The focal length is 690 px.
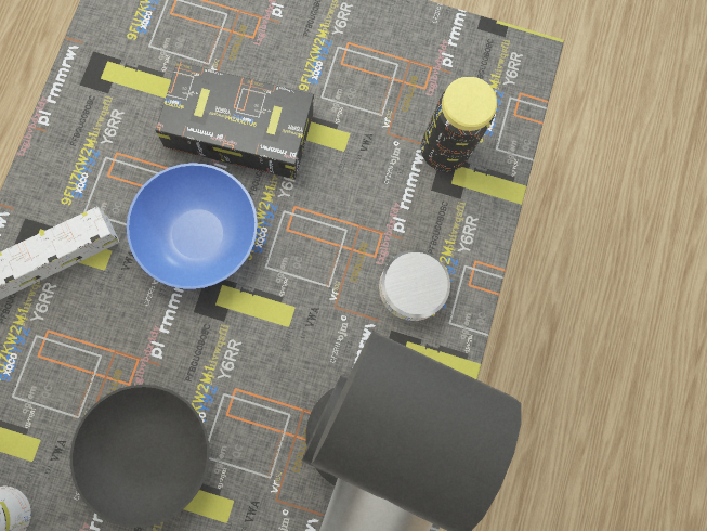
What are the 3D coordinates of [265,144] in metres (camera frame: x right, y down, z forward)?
(-0.108, -0.148, 0.843)

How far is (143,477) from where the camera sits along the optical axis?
0.80m

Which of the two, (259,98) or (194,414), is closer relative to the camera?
(194,414)

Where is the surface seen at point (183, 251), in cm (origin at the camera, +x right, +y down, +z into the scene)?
(-21.5, -1.7, 86.3)

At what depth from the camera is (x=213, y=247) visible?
2.844 feet

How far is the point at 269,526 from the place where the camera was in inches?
31.78

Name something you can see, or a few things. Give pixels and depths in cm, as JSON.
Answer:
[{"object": "jar", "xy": [458, 124], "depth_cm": 77.1}, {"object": "box", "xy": [39, 257], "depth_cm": 80.8}, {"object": "bowl", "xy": [192, 225], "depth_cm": 87.1}]

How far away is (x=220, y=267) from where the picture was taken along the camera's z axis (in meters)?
0.85

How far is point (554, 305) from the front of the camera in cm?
157.7

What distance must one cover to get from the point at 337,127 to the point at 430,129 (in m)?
0.14

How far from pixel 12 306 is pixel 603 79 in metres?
1.43

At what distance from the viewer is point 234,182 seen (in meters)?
0.84

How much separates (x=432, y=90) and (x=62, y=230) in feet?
1.67

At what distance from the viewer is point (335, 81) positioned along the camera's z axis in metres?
0.93

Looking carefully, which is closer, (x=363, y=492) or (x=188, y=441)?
(x=363, y=492)

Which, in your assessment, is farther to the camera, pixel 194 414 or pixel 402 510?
pixel 194 414

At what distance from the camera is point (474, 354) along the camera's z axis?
866mm

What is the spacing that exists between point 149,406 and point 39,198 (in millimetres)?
305
